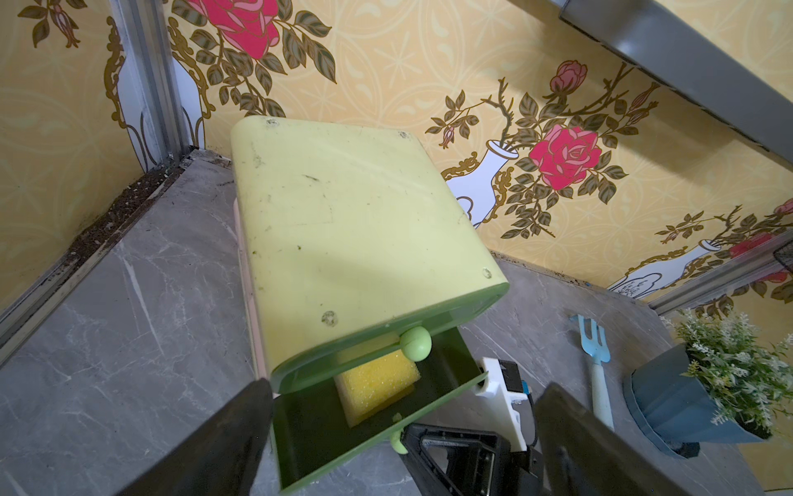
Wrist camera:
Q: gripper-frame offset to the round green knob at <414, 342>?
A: 12 mm to the right, 65 mm down and 87 mm forward
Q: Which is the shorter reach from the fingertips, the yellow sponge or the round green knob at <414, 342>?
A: the round green knob
